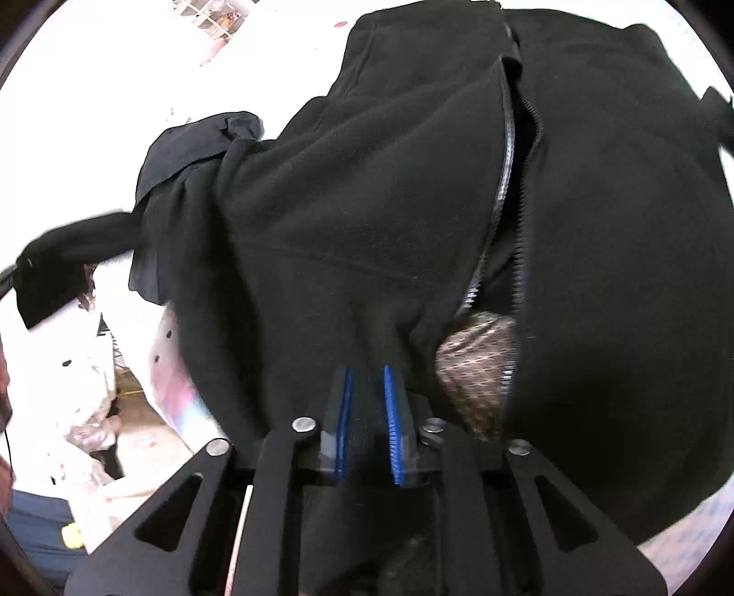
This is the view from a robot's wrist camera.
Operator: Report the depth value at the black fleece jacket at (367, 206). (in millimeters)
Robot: Close to 160 mm.
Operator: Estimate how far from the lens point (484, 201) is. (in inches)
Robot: Estimated at 5.2 in.
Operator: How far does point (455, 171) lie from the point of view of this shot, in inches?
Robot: Looks like 5.4 in.
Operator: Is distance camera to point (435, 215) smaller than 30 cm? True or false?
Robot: True
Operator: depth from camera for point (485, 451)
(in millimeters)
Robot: That's 67 mm.
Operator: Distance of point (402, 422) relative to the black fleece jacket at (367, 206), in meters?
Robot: ~0.124 m
